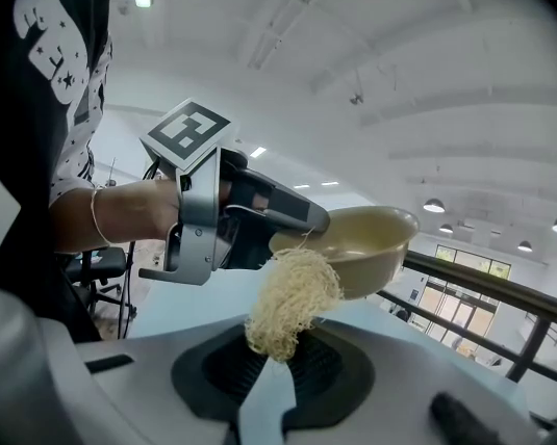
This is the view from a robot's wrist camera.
Taking depth into account, the spot at column 264, row 95 and the spot at column 365, row 192 are 3.4m apart.
Looking at the spot at column 355, row 121 and the spot at column 298, row 96, what sits nearer the lens is the spot at column 298, row 96.
Comparing the spot at column 295, row 158 and the spot at column 365, row 192, the smaller distance from the camera belongs to the spot at column 295, row 158.
The actual distance between the spot at column 298, row 96 and the spot at column 295, row 158 is close to 1.2m.
